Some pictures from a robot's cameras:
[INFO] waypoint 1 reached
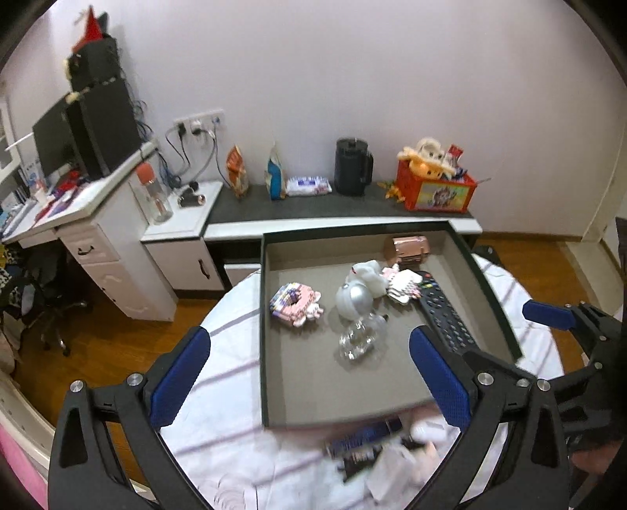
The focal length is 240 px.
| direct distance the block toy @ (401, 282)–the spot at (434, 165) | 710 millimetres |
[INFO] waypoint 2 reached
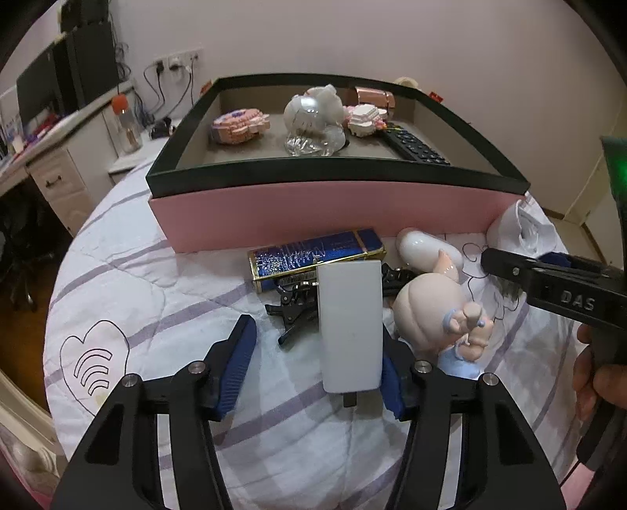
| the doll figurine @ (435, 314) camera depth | 91 millimetres |
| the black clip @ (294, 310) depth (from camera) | 118 millimetres |
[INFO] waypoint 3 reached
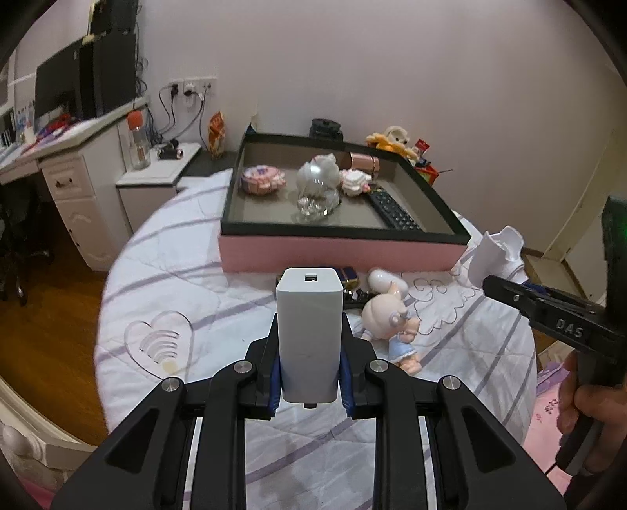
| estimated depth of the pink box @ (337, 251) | 226 millimetres |
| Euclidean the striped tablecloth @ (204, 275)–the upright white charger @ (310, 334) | 169 millimetres |
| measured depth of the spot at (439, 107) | 947 millimetres |
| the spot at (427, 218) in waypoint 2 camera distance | 149 millimetres |
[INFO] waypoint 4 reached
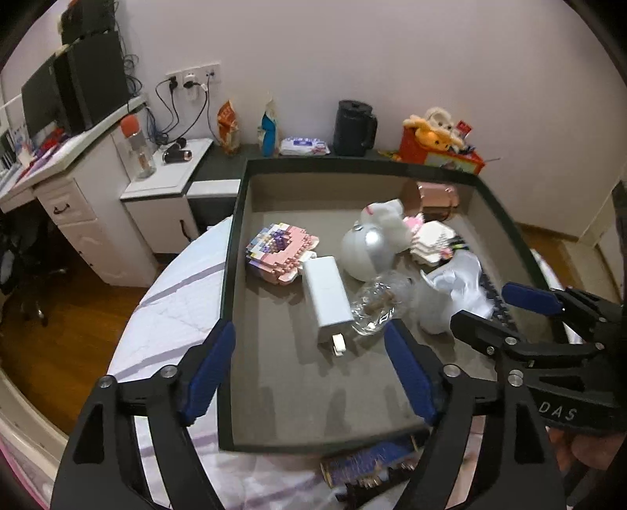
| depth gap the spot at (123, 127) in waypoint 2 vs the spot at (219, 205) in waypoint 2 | 514 millimetres |
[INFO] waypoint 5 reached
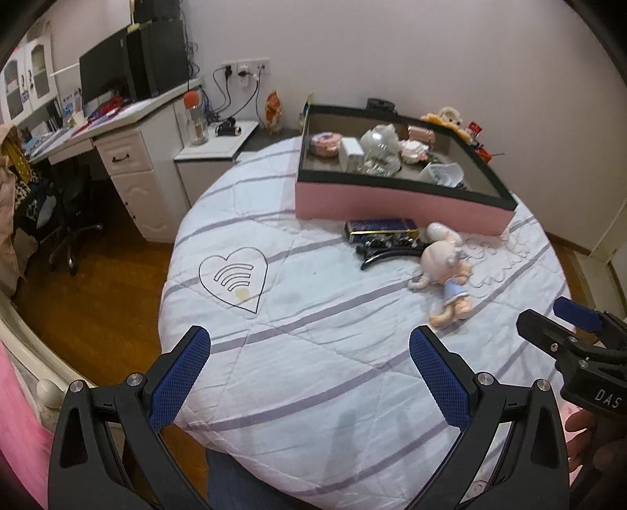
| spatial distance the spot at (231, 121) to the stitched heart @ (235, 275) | 1144 millimetres |
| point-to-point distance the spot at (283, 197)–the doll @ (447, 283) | 199 millimetres |
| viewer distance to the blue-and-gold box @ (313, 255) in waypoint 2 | 132 millimetres |
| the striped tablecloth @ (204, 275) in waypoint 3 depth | 216 millimetres |
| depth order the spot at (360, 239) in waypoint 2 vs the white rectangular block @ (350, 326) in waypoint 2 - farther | The spot at (360, 239) in waypoint 2 |
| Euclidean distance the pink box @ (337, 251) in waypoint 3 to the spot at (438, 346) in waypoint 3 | 141 millimetres |
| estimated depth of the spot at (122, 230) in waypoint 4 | 746 millimetres |
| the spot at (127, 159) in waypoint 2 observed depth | 708 millimetres |
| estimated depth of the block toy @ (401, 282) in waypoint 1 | 280 millimetres |
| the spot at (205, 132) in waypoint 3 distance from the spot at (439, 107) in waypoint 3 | 1208 millimetres |
